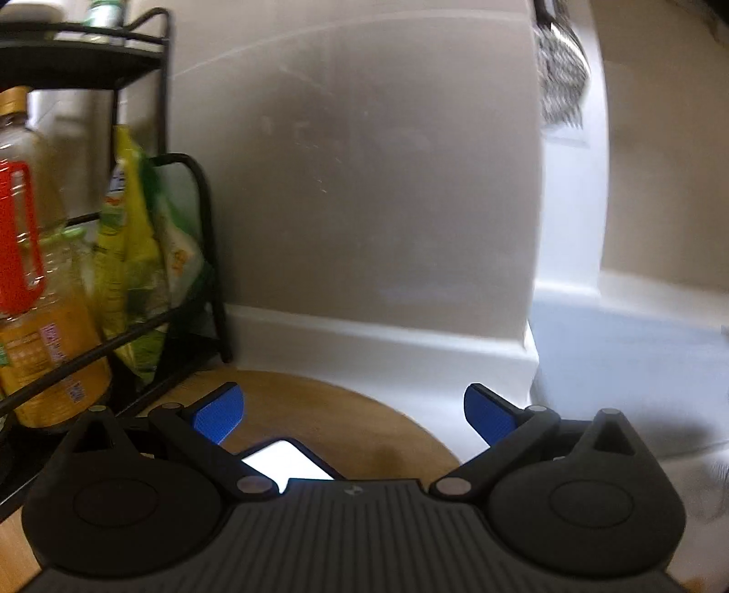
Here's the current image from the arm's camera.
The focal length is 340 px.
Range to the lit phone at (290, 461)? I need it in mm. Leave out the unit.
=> 196
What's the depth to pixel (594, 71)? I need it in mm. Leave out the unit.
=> 319
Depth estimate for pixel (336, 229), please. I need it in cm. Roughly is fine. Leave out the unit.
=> 31
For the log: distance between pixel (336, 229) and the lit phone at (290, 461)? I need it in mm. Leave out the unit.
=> 205
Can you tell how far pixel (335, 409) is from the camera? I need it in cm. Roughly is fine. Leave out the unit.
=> 27
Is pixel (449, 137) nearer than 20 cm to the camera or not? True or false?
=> False.
